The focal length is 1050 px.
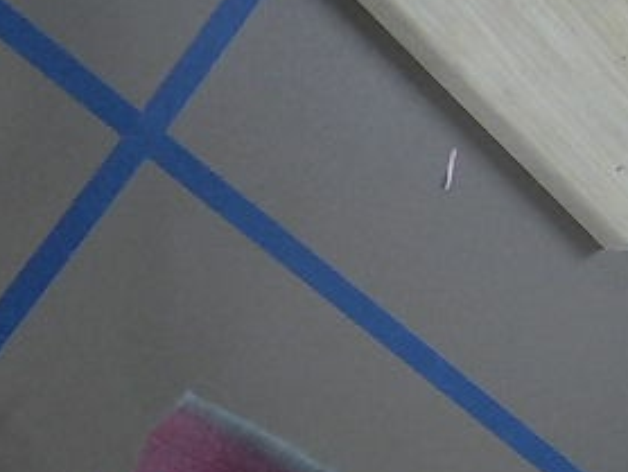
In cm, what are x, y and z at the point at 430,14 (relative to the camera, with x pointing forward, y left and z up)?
(35.9, -3.8, 7.3)

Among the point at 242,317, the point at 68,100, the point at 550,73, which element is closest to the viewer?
the point at 68,100

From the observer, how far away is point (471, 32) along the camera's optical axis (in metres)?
0.365

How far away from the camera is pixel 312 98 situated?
1.181 feet

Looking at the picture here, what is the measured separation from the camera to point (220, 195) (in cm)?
34.9

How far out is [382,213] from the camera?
1.220 ft

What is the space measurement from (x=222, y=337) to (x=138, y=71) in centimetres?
9.1

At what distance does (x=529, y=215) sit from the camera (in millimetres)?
393

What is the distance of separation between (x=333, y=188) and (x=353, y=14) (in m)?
0.058

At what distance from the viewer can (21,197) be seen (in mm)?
326

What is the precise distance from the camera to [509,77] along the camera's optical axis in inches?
14.66

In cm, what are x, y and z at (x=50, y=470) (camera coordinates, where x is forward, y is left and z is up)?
(33.4, 8.6, -7.7)

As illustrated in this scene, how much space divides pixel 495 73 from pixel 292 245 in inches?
3.57

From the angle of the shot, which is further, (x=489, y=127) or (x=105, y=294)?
(x=489, y=127)

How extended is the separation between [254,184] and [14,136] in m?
0.079

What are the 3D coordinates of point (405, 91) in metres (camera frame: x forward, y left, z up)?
(0.372, -0.031, 0.050)

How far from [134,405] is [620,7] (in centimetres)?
21.9

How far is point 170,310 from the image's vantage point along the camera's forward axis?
1.134 feet

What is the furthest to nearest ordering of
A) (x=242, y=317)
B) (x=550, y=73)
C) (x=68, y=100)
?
(x=550, y=73) > (x=242, y=317) > (x=68, y=100)

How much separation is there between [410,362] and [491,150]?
0.268ft

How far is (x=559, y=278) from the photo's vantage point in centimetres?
39.9

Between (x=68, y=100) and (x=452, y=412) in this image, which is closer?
(x=68, y=100)

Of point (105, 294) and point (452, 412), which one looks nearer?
point (105, 294)
